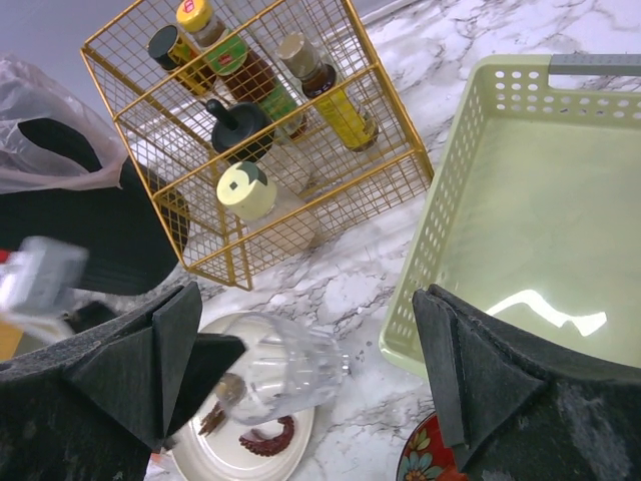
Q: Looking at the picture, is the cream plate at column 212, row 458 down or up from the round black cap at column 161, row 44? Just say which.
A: down
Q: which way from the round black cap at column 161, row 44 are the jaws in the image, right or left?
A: right
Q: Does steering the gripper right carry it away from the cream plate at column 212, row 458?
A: yes
